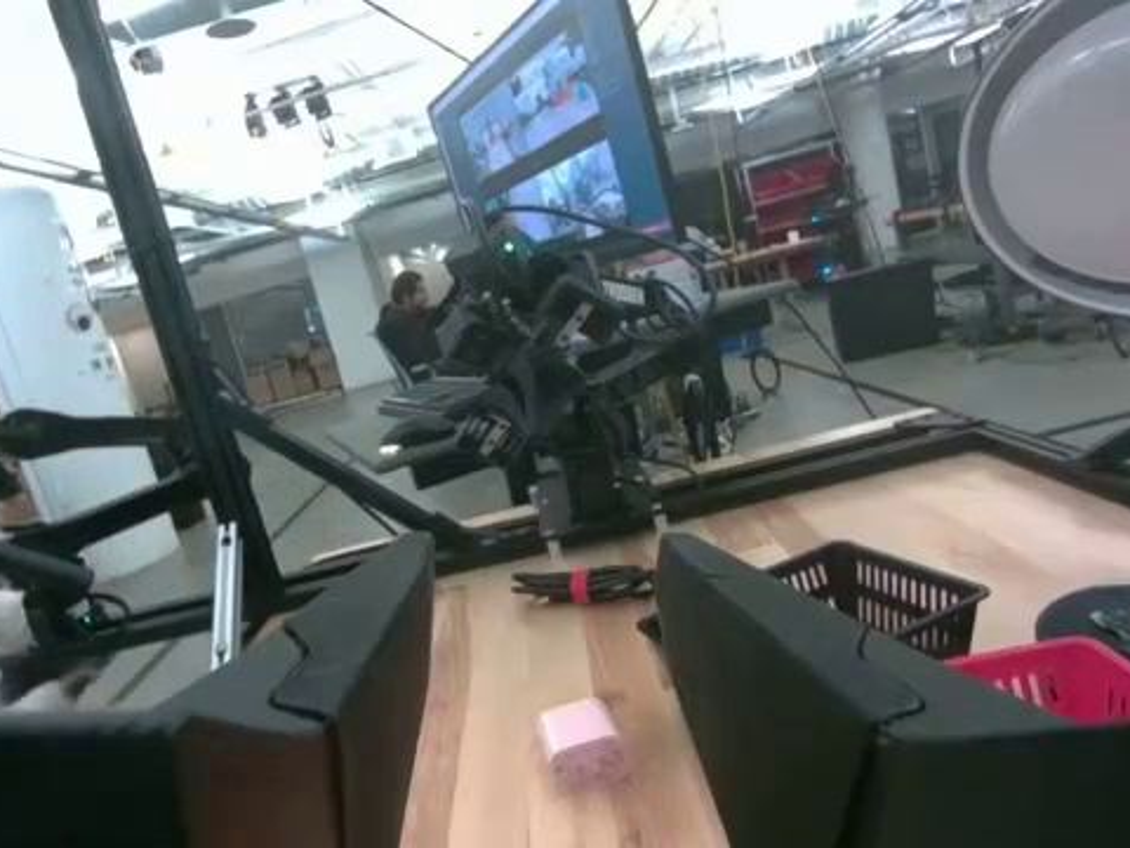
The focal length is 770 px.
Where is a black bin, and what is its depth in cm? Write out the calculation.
Location: (900, 597)
Edge pixels: (780, 563), (972, 626)
Span in the image = sqrt((972 - 780)**2 + (626 - 563)**2) = 202 px
Real span ~ 10.8 cm
Depth = focal length * real span / span in the image = 770 * 10.8 / 202 = 41.2 cm
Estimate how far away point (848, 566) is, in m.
0.458
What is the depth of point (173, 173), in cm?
442.3
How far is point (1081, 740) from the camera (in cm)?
4.2
